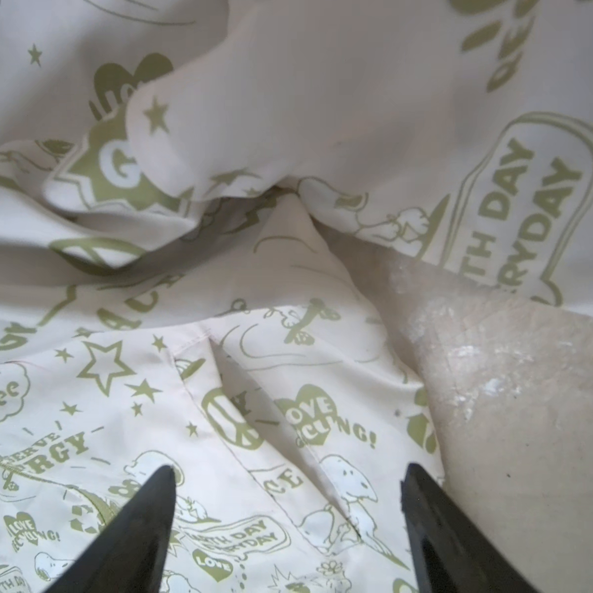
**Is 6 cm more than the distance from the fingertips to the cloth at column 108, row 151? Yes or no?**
no

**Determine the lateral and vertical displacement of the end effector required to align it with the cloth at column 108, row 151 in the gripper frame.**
4.0 cm left, then 8.1 cm up

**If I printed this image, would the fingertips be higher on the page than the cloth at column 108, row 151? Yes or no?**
no

